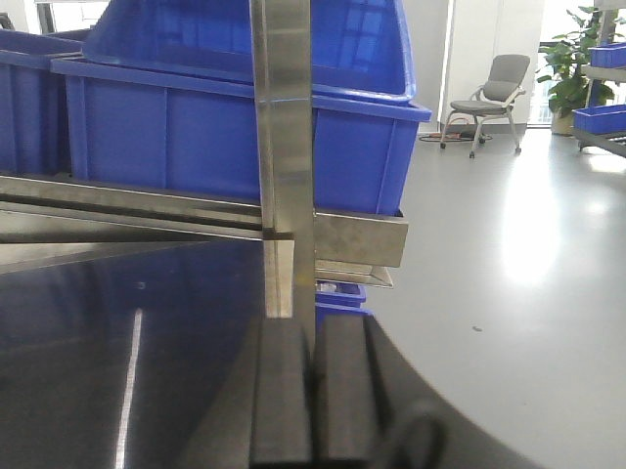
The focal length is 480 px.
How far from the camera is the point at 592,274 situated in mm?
2144

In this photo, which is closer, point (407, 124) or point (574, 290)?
point (407, 124)

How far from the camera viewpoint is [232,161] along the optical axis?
2.076 ft

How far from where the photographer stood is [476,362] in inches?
61.80

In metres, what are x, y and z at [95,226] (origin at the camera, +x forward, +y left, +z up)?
(0.599, 0.267, -0.010)

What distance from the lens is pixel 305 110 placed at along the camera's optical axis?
538 millimetres

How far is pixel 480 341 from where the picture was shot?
1.69 metres

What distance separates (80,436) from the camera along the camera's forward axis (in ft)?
1.00

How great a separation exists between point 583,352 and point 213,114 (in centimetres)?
151.0

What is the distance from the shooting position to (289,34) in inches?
20.12

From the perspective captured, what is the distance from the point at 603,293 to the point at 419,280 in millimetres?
722

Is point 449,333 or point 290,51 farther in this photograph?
point 449,333

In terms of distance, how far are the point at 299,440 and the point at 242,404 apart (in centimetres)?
1.3

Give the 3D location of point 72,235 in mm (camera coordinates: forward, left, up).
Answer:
(604, 297, -22)

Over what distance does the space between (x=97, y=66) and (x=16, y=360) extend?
1.186ft

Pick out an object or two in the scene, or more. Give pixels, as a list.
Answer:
- potted plant (567, 68)
- office chair (485, 102)

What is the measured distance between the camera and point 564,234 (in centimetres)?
258.4

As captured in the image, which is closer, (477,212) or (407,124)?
(407,124)
